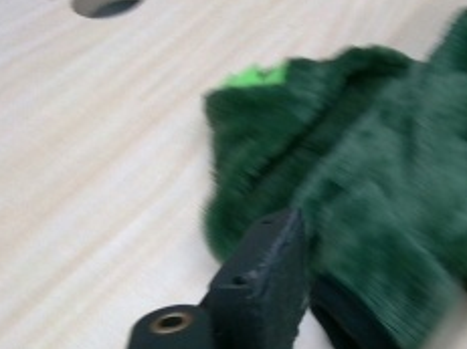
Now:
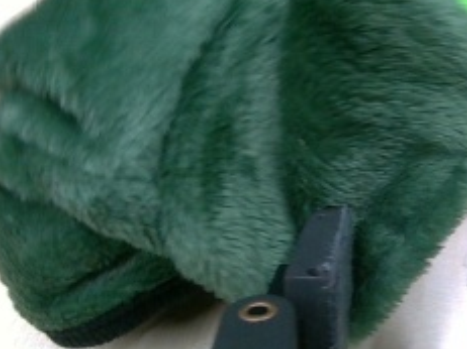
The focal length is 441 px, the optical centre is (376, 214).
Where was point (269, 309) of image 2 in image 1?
on the gripper
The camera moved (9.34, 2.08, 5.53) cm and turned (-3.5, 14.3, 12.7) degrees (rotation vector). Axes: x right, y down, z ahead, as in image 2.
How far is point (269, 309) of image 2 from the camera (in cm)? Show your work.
In image 1: it moves with the camera, so can't triangulate
Estimated depth ≈ 6.7 cm
